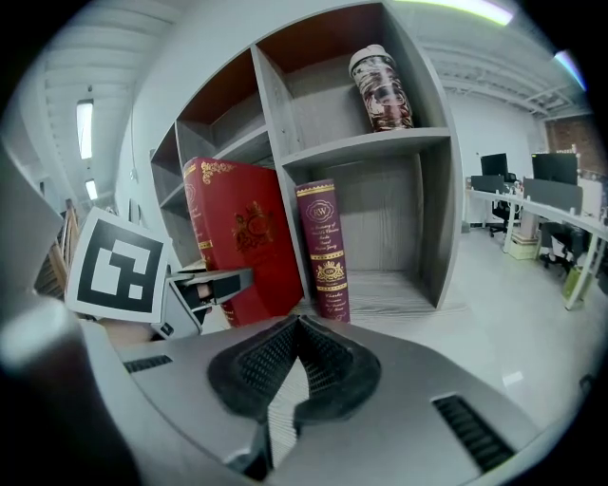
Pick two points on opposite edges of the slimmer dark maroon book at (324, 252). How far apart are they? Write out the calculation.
Actual size ≈ 4.2 cm
Endpoints: (308, 255), (343, 249)
Size in pixels = √((343 - 308)² + (255 - 249)²) = 36 px
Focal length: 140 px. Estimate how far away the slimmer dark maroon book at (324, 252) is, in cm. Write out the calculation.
Distance = focal length · actual size / size in pixels = 140 · 4.2 / 36 = 16.3 cm
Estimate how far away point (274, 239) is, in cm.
23.3
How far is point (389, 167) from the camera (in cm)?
24.9
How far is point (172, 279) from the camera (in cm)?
8.5
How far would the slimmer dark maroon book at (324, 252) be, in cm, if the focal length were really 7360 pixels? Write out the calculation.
Distance = focal length · actual size / size in pixels = 7360 · 4.2 / 36 = 858.7 cm
